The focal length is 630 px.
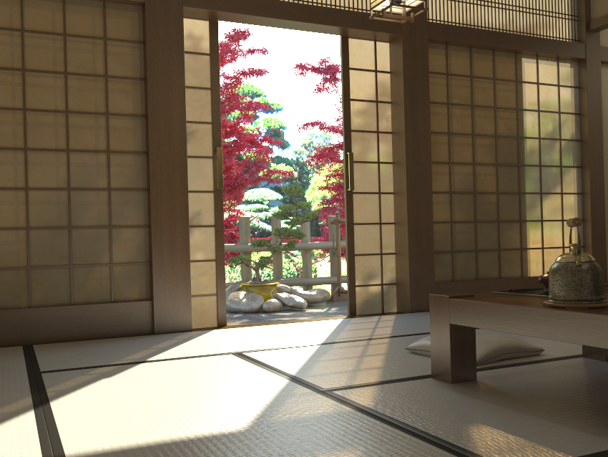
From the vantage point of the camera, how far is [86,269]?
411 centimetres

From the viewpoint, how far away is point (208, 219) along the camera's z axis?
4599 mm

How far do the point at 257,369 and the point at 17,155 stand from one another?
7.25 ft

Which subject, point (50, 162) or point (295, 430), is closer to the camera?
point (295, 430)

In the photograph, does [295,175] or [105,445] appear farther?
[295,175]

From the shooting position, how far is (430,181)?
521 centimetres

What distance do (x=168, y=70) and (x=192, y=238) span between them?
1.17 metres

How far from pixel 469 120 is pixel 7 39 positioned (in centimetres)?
364

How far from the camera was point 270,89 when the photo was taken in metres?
11.5

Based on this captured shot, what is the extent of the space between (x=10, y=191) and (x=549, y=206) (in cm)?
453

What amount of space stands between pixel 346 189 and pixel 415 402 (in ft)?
9.80

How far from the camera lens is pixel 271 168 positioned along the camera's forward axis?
11443 mm

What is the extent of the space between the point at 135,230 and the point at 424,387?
2480mm

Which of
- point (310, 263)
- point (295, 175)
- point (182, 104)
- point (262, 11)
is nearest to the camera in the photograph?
point (182, 104)

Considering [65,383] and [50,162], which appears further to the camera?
[50,162]

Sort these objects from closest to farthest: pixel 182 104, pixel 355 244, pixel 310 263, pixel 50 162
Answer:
1. pixel 50 162
2. pixel 182 104
3. pixel 355 244
4. pixel 310 263

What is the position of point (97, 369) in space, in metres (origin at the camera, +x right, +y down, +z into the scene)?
(-0.99, 0.68, 3.01)

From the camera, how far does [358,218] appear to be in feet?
16.9

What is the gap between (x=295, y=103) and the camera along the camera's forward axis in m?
11.6

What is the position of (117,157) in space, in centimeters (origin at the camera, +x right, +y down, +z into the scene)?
(-125, -48, 423)

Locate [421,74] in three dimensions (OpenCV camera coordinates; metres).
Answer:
(0.95, -1.25, 5.20)

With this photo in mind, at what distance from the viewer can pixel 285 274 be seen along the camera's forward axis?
11.4 metres

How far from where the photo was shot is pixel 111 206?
165 inches
